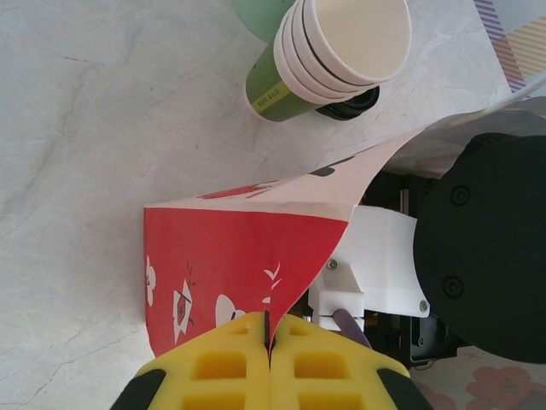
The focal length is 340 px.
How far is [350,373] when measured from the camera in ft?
0.21

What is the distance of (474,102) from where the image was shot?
530mm

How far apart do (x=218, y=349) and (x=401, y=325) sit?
138 millimetres

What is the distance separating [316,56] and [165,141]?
0.541 feet

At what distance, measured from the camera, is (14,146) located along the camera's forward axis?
0.27m

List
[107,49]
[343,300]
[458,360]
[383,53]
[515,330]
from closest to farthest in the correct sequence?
1. [515,330]
2. [343,300]
3. [458,360]
4. [383,53]
5. [107,49]

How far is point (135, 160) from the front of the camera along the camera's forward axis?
12.09 inches

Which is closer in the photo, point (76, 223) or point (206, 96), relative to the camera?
point (76, 223)

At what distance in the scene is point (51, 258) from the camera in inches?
10.80

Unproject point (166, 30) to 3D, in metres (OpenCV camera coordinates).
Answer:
(-0.100, -0.173, 0.327)

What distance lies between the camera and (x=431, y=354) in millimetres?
171

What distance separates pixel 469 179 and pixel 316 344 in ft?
0.21

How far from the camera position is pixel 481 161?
0.09 metres

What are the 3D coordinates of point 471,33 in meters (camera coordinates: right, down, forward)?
(0.329, -0.279, 0.537)

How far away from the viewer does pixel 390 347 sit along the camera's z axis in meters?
0.18

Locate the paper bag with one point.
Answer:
[230, 265]

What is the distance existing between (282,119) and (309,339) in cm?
29.6

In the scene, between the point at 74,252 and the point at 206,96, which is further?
the point at 206,96
